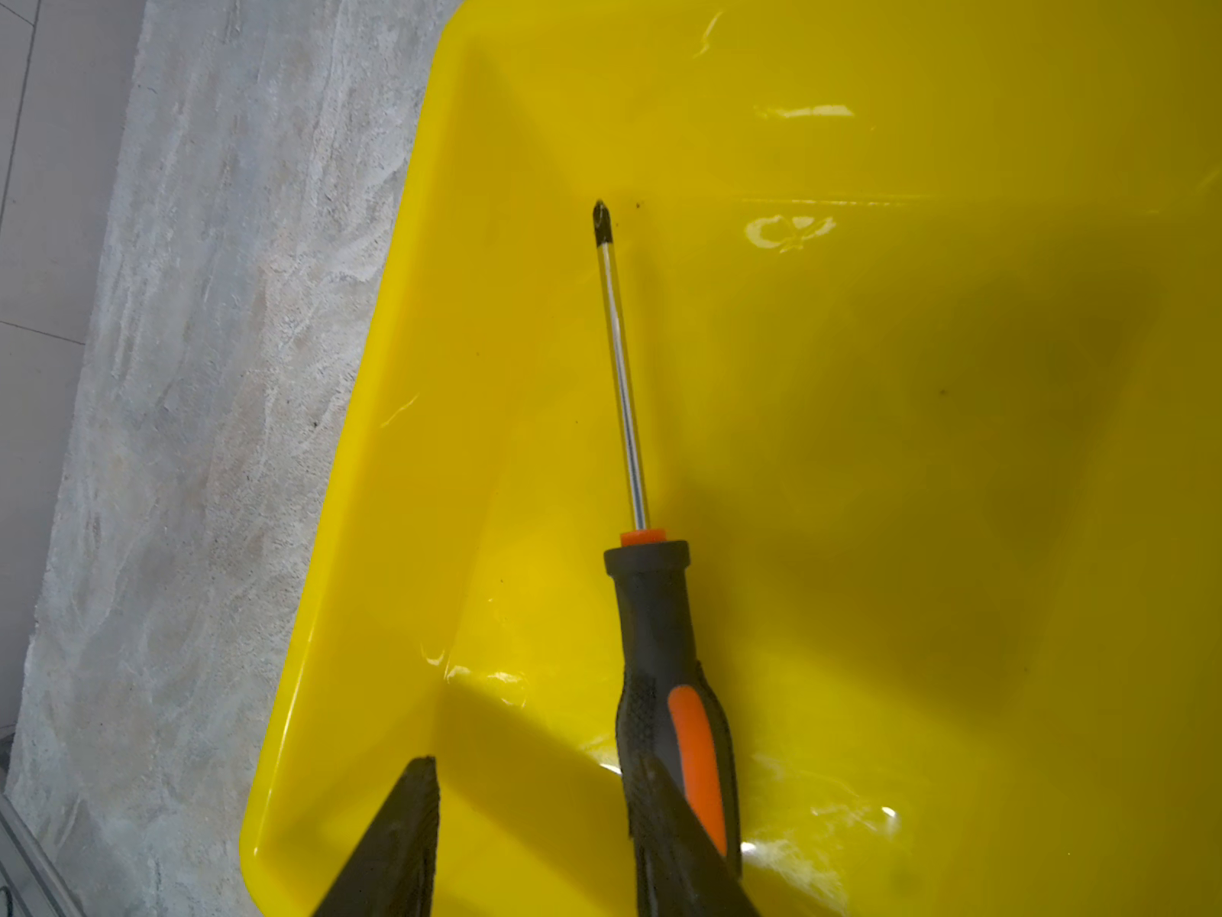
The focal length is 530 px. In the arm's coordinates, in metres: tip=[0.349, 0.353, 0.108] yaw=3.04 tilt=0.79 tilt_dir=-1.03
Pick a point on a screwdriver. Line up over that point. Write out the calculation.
Screwdriver: pixel (660, 635)
Where the gripper would land: (647, 657)
Error right in the picture ≈ 0.003 m
Error up in the picture ≈ 0.005 m
Picture right, in the arm's axes = (cos(yaw), sin(yaw)) = (cos(3.04), sin(3.04)) = (-0.995, 0.101)
Picture up, in the arm's axes = (-sin(yaw), cos(yaw)) = (-0.101, -0.995)
Move = error right · picture right + error up · picture up = 0.003 · (-0.995, 0.101) + 0.005 · (-0.101, -0.995) = (-0.003, -0.005) m
Goal = tip + move = (0.349, 0.353) + (-0.003, -0.005) = (0.346, 0.348) m
Distance to move = √((-0.003)² + (-0.005)²) = 0.006 m
Lined up before the move (within 0.02 m)? 0.006 < 0.02, so yes
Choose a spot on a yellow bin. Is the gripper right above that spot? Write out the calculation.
Yellow bin: pixel (939, 476)
Where the gripper would land: (647, 657)
Error right in the picture ≈ 0.066 m
Error up in the picture ≈ 0.042 m
Picture right, in the arm's axes = (cos(yaw), sin(yaw)) = (cos(3.04), sin(3.04)) = (-0.995, 0.101)
Picture up, in the arm's axes = (-sin(yaw), cos(yaw)) = (-0.101, -0.995)
Move = error right · picture right + error up · picture up = 0.066 · (-0.995, 0.101) + 0.042 · (-0.101, -0.995) = (-0.070, -0.035) m
Goal = tip + move = (0.349, 0.353) + (-0.070, -0.035) = (0.279, 0.318) m
Distance to move = √((-0.070)² + (-0.035)²) = 0.078 m
Lined up (within 0.02 m)? 0.078 ≥ 0.02, so no
